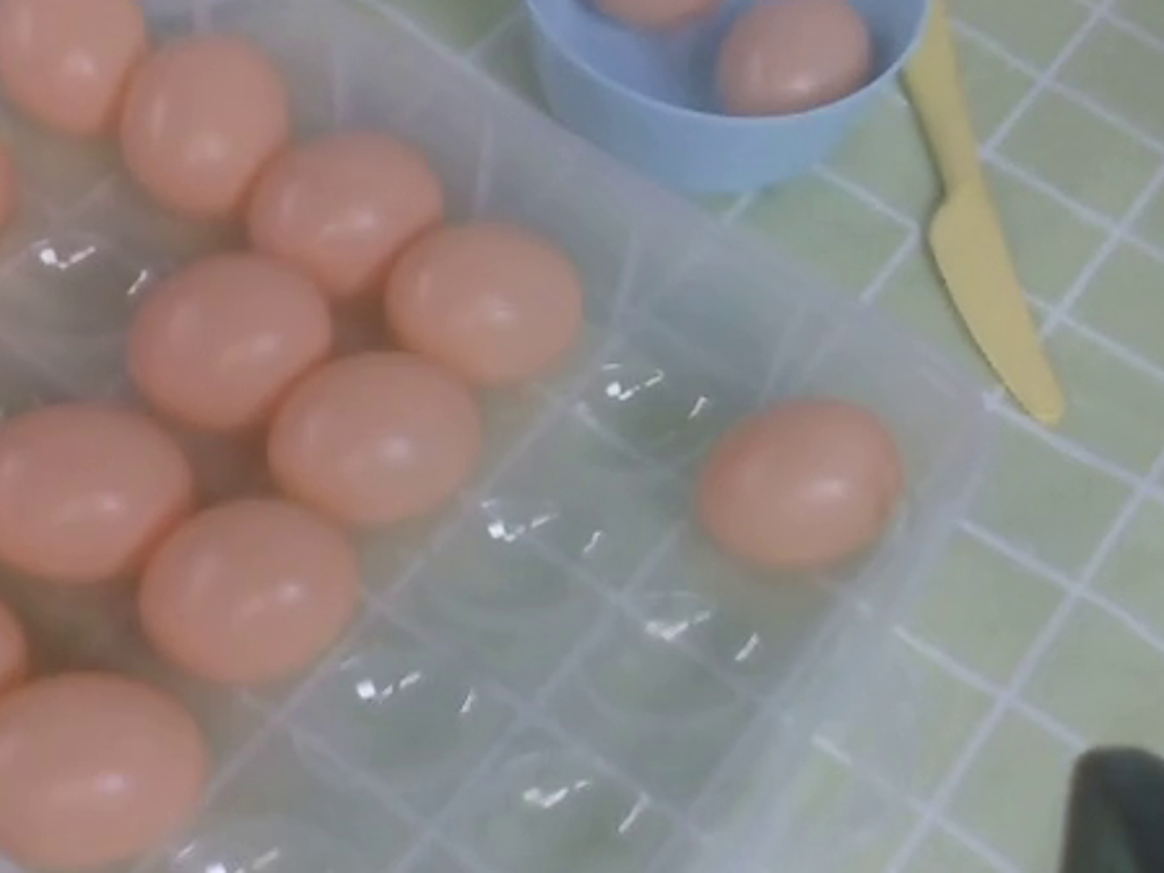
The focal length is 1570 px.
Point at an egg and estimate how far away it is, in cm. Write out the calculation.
Position in the image: (76, 772)
Edge pixels: (45, 678), (107, 863)
Apparent size = √((107 − 45)² + (863 − 678)²) = 195 px
True size ≈ 4.4 cm
Depth = focal length × true size ÷ apparent size = 1570 × 4.4 ÷ 195 = 35.4 cm
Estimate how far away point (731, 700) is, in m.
0.40
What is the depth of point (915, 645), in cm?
41.7
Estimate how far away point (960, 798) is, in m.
0.40
